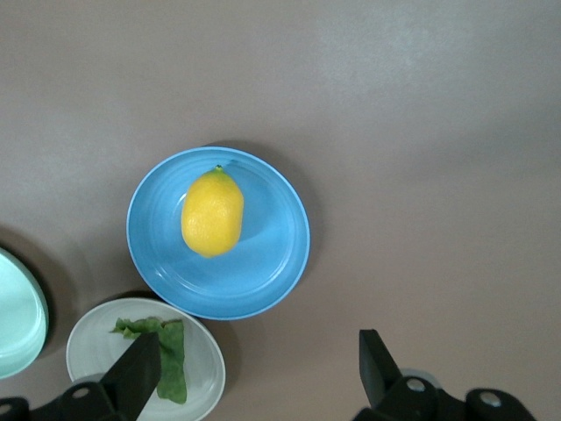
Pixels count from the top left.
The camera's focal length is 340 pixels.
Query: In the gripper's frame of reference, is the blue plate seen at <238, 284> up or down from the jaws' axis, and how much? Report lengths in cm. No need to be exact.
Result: Down 5 centimetres
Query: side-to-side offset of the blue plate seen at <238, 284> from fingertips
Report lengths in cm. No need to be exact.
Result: Left 4 centimetres
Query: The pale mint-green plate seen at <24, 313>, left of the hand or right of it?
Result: Left
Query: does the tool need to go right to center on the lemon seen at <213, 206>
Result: No
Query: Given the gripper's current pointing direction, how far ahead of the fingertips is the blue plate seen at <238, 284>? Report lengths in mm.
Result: 218 millimetres
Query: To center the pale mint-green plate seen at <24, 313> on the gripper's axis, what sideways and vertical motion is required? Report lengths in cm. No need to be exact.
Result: Left 31 centimetres, then down 9 centimetres
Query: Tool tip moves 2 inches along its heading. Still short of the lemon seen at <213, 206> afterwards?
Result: Yes
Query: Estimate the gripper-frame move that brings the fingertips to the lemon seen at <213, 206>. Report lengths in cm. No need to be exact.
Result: Left 5 centimetres, then up 5 centimetres, then forward 16 centimetres
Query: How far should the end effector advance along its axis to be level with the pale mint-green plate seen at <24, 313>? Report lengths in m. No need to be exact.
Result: 0.25 metres
